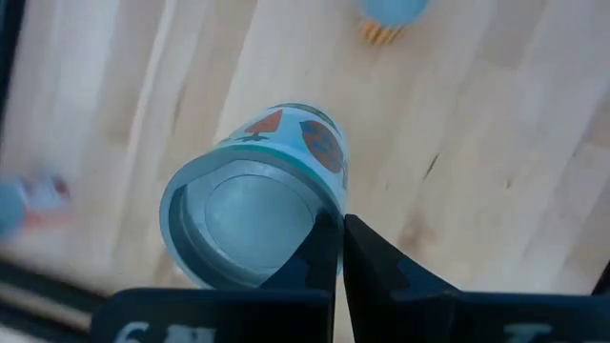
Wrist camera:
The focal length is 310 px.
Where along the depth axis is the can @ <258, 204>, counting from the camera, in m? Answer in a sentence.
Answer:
The picture puts the can @ <258, 204> at a depth of 0.115 metres.
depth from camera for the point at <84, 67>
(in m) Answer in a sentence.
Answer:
The distance between the lens and the point at <84, 67> is 0.339 metres.
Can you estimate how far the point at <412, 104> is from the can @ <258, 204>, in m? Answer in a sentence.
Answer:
The direct distance between the can @ <258, 204> and the point at <412, 104> works out to 0.269 metres.
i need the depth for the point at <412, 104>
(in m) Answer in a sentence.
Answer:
The range from the camera to the point at <412, 104> is 0.333 metres.
